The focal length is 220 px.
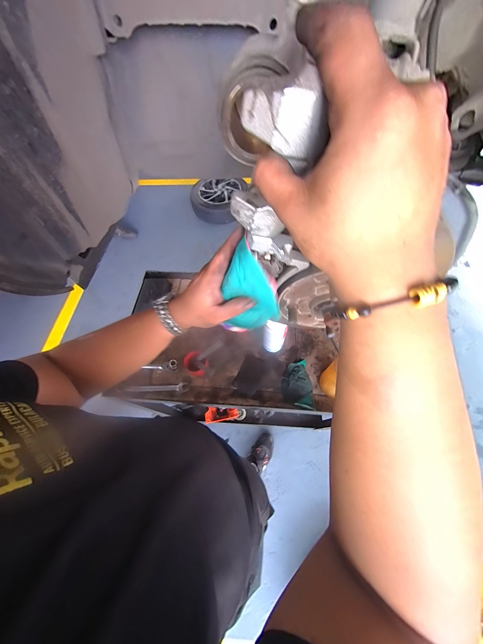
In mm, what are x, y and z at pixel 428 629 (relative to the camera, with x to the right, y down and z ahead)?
(111, 183, 132)

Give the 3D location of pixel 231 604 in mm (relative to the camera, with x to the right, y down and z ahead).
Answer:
(-13, 350, 276)

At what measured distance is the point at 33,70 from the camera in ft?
0.814

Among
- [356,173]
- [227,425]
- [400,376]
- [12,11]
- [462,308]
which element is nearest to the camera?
[356,173]

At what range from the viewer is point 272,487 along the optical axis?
1200mm

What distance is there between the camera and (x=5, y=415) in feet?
0.653

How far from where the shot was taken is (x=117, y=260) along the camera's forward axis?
6.412 ft

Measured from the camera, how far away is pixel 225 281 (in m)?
0.292

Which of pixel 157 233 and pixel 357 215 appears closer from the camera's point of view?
pixel 357 215

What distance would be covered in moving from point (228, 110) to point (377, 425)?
25.2 cm

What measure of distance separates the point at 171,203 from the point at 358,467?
8.333 ft

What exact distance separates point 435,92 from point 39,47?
395 millimetres

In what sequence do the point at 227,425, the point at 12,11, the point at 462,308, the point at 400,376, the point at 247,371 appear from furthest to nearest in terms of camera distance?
the point at 462,308 → the point at 227,425 → the point at 247,371 → the point at 12,11 → the point at 400,376

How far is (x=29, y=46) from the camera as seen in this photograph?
23.8 cm

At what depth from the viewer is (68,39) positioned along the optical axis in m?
0.253

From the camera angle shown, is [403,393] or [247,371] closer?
[403,393]

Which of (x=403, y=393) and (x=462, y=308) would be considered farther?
(x=462, y=308)

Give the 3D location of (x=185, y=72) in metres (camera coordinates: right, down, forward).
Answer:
(-0.085, -0.380, 0.339)

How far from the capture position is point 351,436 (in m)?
0.156

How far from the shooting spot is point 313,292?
271mm

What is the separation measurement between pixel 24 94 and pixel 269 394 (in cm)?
68.2

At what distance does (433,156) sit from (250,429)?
140.8 centimetres

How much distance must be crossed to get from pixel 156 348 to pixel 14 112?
311 millimetres
